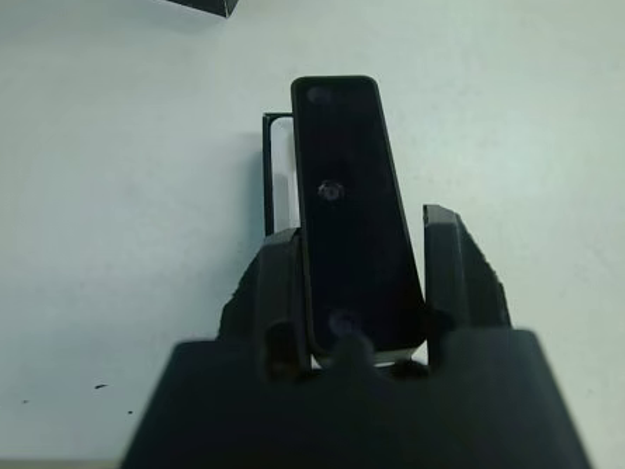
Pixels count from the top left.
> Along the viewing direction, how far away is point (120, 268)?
0.174 m
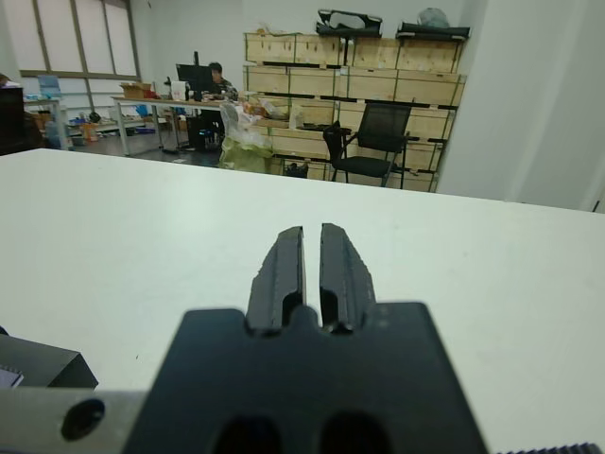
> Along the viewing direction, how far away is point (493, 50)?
1.933 m
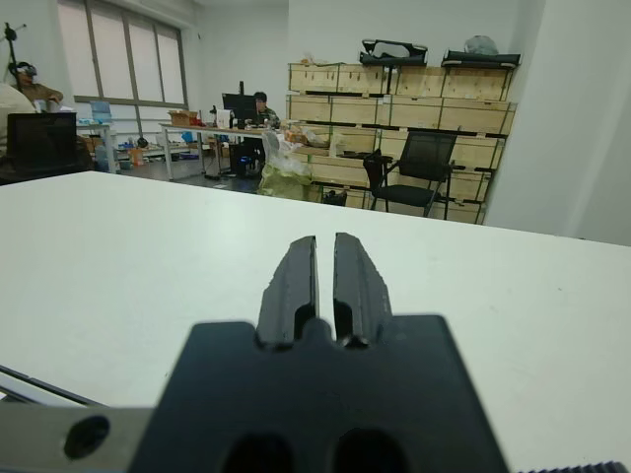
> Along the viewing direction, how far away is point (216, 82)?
4.706 m
